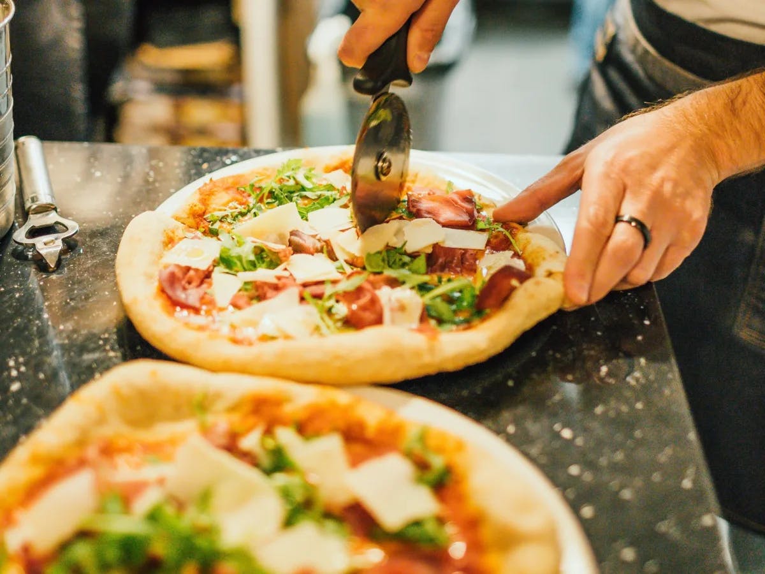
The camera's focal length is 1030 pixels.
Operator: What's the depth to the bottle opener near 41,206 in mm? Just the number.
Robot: 760
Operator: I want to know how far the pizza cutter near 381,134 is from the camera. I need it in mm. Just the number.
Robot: 717
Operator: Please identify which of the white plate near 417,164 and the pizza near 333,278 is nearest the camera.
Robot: pizza
